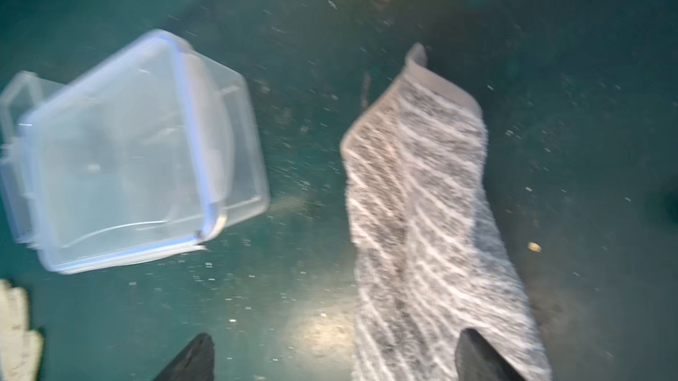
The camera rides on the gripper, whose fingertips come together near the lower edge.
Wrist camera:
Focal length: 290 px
Operator: Tell me how far the end effector's fingertips are from the grey striped cloth at (427, 234). (Unit: cm)
Robot: ~9.6 centimeters.
